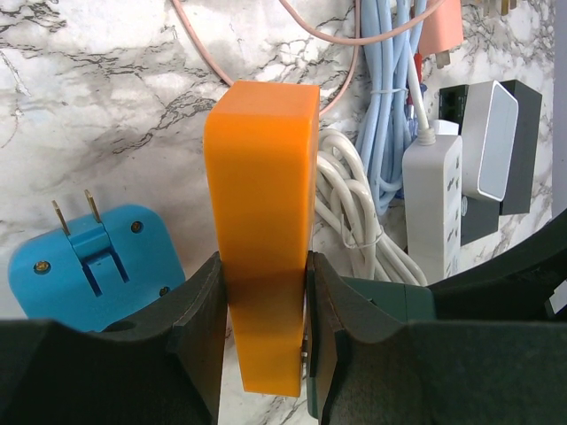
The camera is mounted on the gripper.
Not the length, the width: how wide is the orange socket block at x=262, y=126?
roughly 1.3 in

